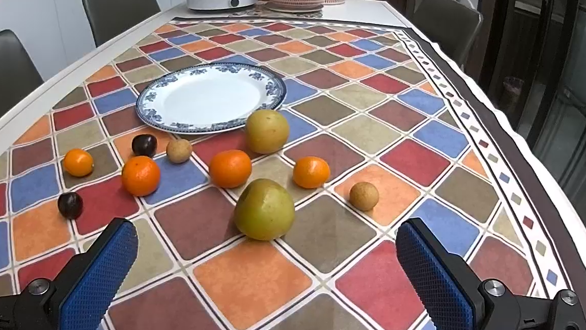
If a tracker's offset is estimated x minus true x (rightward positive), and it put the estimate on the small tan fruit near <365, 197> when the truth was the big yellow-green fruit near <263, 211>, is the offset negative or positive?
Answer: positive
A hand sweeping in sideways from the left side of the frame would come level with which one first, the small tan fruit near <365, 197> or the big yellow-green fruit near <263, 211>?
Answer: the big yellow-green fruit
